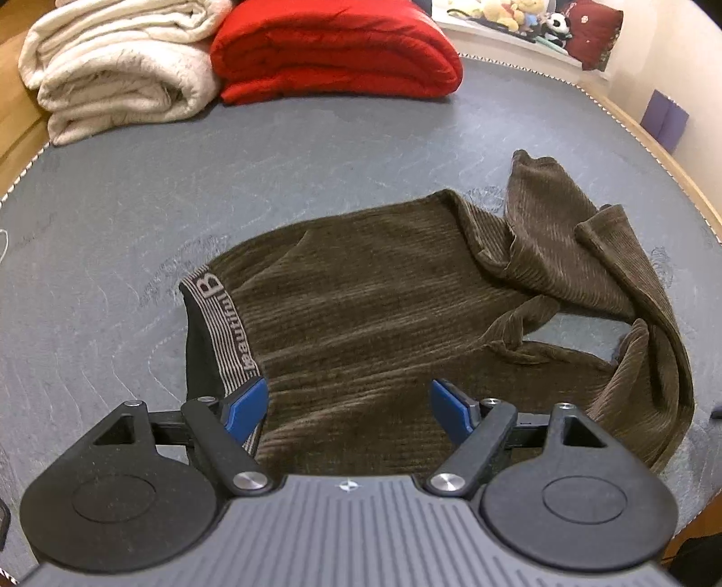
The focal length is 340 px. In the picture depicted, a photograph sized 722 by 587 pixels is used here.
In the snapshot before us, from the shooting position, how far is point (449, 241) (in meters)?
0.425

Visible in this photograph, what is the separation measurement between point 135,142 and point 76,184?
0.545 feet

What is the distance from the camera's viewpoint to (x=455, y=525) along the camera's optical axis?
0.158ft

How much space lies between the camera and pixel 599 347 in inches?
13.58

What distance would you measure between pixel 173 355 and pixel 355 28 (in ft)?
2.263

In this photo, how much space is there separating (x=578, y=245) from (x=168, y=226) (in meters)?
0.619

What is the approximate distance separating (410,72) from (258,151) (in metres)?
0.419

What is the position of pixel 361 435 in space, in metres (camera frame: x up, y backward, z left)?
(-0.118, -0.284, -0.009)

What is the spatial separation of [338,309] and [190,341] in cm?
16.4

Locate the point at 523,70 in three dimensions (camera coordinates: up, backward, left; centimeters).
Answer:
(102.6, -107.4, -76.0)

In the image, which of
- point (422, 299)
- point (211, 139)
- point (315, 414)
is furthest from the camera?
point (211, 139)

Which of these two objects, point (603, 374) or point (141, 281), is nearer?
point (603, 374)

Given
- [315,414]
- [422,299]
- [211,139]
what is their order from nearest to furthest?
[315,414]
[422,299]
[211,139]

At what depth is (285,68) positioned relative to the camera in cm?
62.7

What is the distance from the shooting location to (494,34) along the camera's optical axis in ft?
3.204

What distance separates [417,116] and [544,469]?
29.79 inches

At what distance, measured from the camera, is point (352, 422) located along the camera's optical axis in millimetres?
286

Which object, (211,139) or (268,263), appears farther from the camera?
(211,139)

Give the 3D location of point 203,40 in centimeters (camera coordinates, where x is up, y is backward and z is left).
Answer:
(61.6, -55.2, 34.7)

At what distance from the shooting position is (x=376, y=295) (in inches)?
14.26

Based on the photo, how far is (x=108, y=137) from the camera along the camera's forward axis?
60.1 cm

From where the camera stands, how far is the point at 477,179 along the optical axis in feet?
1.746

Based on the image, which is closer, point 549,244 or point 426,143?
point 549,244
